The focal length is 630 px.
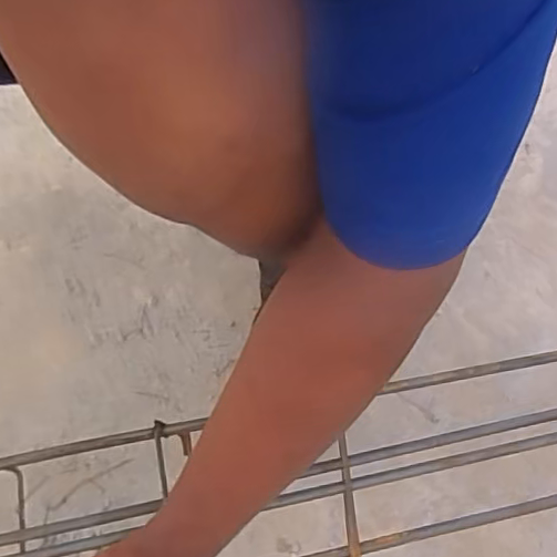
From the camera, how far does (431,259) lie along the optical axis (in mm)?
276

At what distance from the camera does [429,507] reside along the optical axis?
600mm

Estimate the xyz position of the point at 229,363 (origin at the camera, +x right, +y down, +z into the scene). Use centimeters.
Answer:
(-4.7, 9.8, 70.9)

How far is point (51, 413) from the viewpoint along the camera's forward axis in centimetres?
72.5

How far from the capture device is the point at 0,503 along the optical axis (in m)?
0.68

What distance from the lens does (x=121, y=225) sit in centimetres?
82.3

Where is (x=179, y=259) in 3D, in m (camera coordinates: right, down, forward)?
(-0.106, -0.015, 0.783)

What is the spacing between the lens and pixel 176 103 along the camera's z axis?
23.1cm

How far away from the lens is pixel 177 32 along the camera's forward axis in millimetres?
223

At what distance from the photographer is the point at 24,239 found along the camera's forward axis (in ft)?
2.74

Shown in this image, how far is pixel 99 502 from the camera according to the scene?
67.2cm
